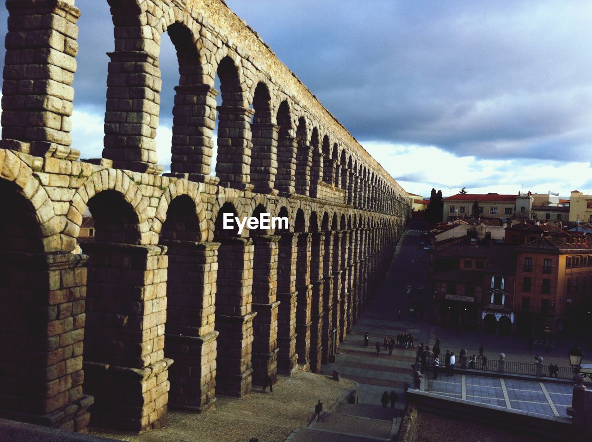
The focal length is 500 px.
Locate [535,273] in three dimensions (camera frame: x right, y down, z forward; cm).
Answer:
(2352, 510, 4900)

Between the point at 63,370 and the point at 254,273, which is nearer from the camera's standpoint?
the point at 63,370

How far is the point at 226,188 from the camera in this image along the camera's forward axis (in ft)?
58.4

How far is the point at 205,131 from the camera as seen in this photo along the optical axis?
53.1ft

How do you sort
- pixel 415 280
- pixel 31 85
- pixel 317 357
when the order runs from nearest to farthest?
1. pixel 31 85
2. pixel 317 357
3. pixel 415 280

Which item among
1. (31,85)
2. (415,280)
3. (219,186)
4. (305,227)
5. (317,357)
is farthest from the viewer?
(415,280)

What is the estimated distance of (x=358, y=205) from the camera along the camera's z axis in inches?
1923

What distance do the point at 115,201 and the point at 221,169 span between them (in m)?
7.16

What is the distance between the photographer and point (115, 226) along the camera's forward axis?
43.4 ft

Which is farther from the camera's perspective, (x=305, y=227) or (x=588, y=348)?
(x=588, y=348)

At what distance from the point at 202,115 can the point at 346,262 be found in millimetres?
28845

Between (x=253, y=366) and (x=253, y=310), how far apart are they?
2.54m

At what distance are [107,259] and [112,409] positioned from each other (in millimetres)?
4240

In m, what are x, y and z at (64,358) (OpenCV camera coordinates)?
(-4.88, 2.90, 10.52)

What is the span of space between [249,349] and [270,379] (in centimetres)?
187

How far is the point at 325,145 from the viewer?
116ft

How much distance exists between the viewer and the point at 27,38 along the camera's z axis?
33.8 feet

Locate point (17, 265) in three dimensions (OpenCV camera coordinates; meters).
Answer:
(-5.60, 0.89, 10.05)

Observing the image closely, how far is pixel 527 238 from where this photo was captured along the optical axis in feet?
177

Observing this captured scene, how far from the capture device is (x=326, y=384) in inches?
1034

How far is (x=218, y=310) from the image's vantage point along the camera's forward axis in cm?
1977

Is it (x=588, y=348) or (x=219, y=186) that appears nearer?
(x=219, y=186)

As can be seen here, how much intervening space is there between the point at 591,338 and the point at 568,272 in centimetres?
663
